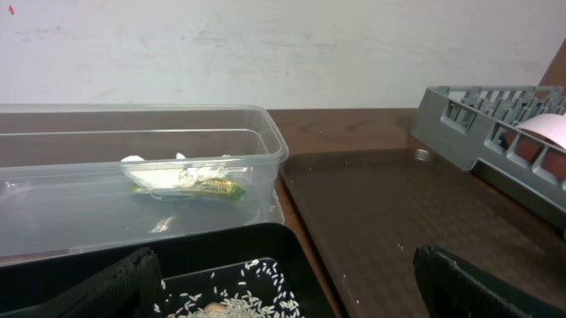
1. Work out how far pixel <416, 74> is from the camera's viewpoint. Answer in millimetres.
693 mm, roughly.
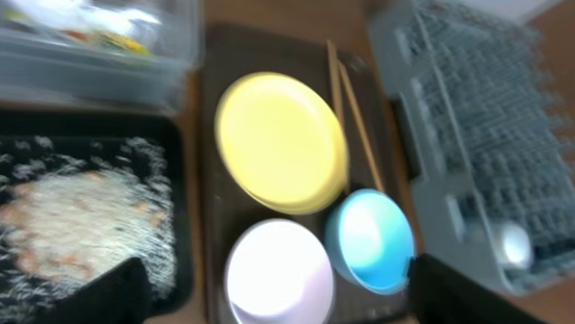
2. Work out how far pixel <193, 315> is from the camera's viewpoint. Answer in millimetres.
331 mm, roughly.
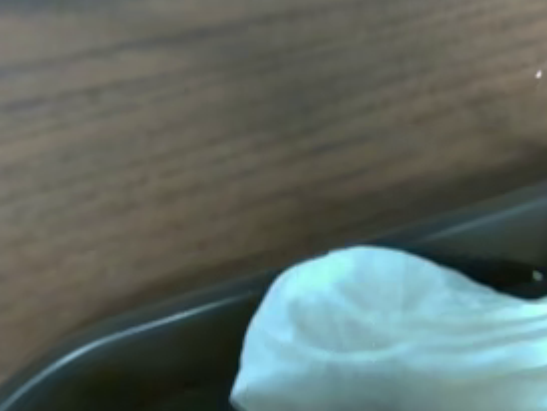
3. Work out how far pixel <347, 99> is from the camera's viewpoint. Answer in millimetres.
149 mm, roughly.
